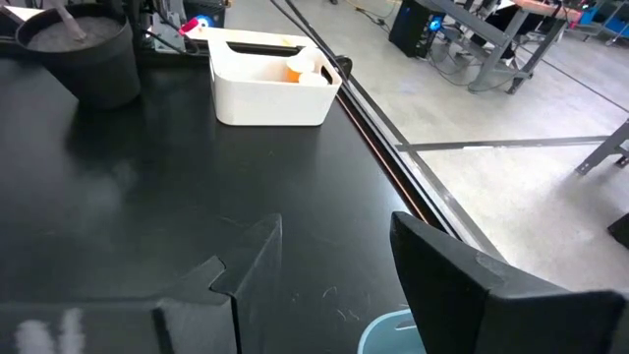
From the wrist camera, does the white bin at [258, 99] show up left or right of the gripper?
left
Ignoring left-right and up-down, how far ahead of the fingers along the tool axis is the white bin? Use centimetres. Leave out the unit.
37.6
